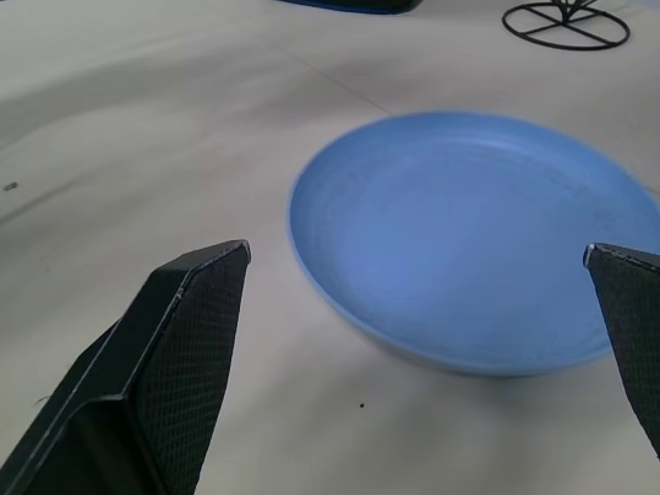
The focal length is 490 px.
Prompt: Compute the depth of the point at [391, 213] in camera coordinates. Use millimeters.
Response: 279

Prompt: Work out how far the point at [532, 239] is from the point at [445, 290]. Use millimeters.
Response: 66

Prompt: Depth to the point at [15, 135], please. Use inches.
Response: 14.4

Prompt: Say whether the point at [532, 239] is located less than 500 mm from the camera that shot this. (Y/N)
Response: Y.

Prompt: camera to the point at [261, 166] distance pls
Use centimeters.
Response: 32.5

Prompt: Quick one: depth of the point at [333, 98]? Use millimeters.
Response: 399

